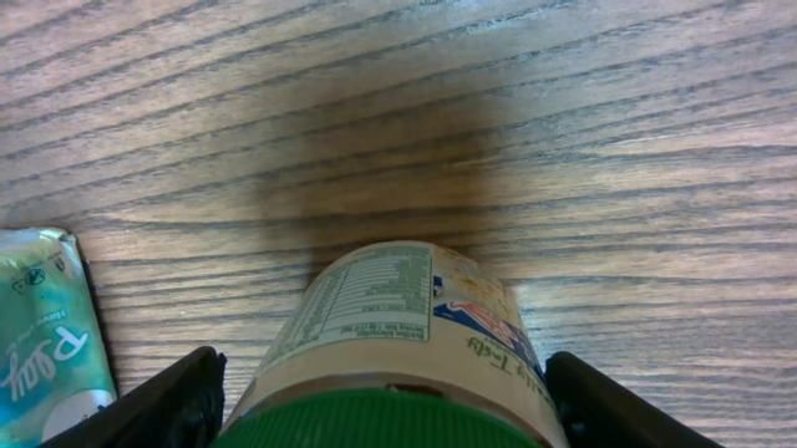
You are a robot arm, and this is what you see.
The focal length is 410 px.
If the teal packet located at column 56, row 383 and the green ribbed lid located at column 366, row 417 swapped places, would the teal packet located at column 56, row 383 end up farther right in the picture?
yes
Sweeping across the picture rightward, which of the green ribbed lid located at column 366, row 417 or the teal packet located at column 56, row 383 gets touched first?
the teal packet
